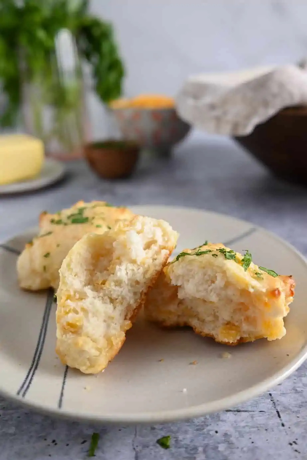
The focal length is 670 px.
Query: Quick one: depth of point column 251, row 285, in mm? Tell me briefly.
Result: Point column 251, row 285 sits 365 millimetres from the camera.
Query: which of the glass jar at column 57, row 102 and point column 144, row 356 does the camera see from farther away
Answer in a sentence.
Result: Comparing point column 144, row 356 and the glass jar at column 57, row 102, the more distant object is the glass jar at column 57, row 102.
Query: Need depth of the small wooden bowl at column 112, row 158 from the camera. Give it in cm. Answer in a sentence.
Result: The distance between the lens and the small wooden bowl at column 112, row 158 is 65.0 centimetres.
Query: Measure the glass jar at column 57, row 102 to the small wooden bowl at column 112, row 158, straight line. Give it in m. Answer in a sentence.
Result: In the real scene, the glass jar at column 57, row 102 and the small wooden bowl at column 112, row 158 are separated by 0.120 metres, point to point.
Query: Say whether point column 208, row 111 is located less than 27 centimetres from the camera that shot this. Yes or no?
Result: No.
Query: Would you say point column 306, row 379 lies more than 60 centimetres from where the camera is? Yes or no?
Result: No.
